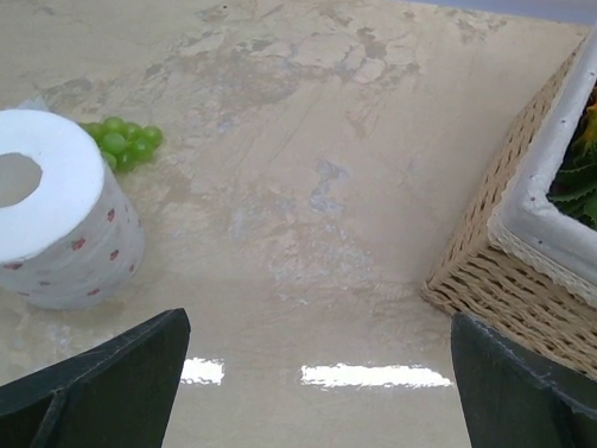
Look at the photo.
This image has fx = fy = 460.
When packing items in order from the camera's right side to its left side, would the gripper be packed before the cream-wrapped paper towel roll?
yes

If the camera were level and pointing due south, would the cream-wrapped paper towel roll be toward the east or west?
east

